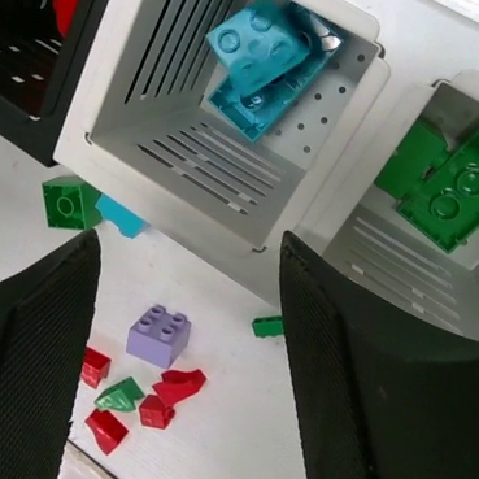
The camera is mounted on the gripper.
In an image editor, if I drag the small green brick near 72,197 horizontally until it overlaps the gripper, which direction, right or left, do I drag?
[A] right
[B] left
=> [A] right
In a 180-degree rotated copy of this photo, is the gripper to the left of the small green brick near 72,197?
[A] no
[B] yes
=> [B] yes
